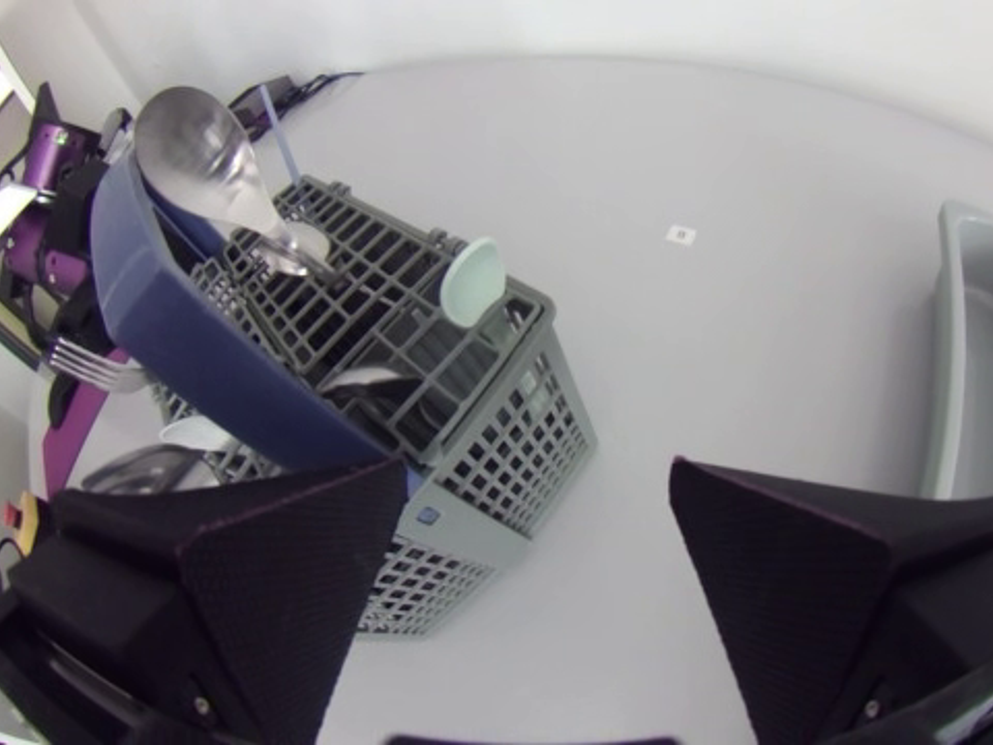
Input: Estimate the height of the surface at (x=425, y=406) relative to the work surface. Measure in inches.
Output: 4.3 in.
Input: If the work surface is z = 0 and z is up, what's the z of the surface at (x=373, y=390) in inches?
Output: 4.6 in.
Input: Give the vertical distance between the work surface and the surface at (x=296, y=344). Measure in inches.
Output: 4.6 in.
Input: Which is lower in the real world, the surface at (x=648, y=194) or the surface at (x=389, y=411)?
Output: The surface at (x=648, y=194).
